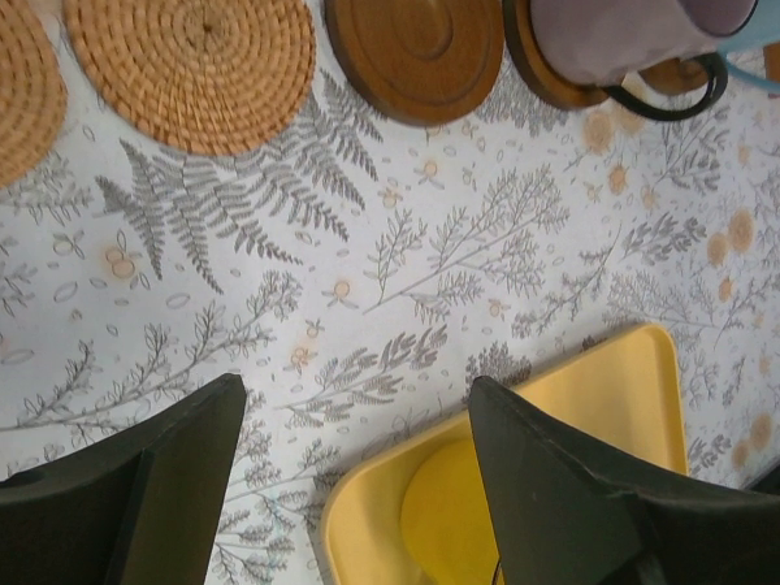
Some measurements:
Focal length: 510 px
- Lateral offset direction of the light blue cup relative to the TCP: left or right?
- Right for the light blue cup.
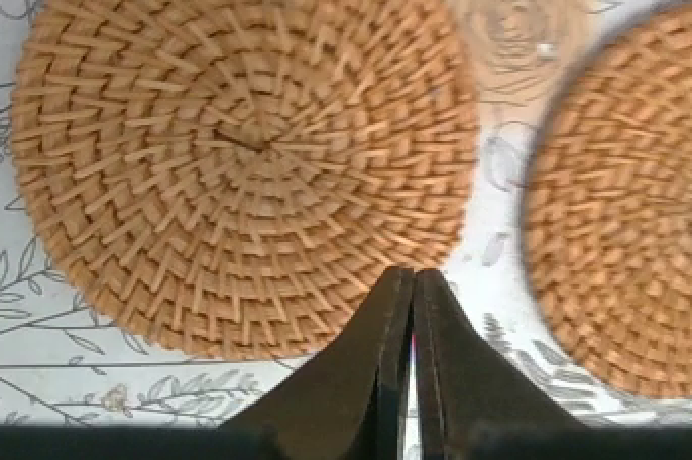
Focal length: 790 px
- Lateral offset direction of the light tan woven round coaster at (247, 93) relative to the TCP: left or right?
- Left for the light tan woven round coaster at (247, 93).
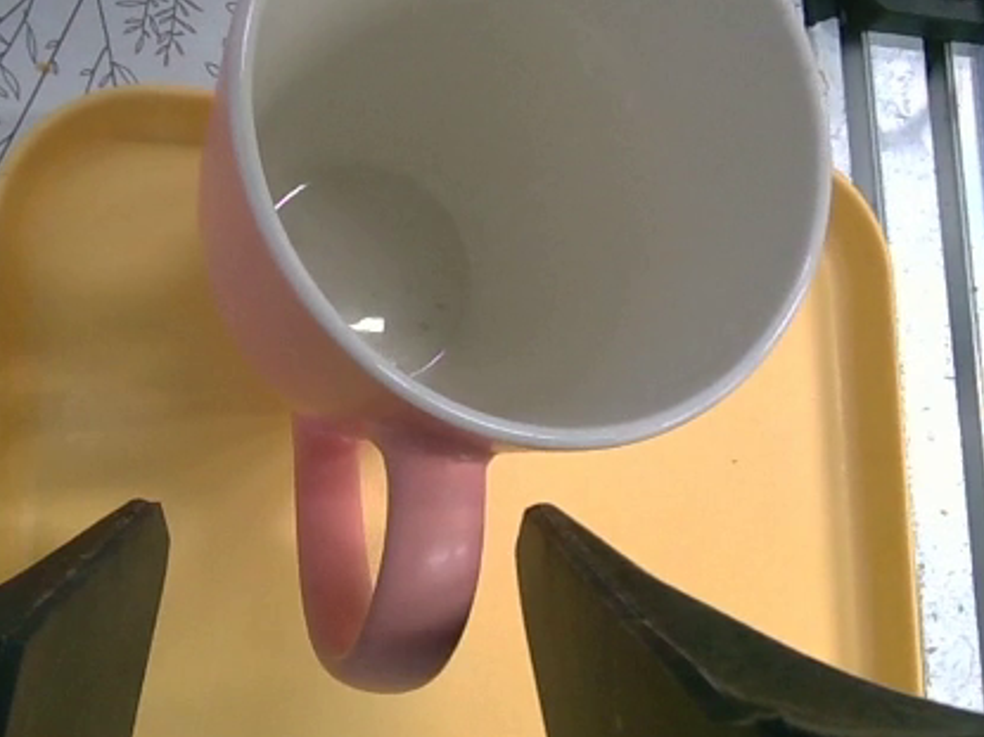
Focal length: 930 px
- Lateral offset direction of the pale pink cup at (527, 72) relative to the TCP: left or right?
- Right for the pale pink cup.
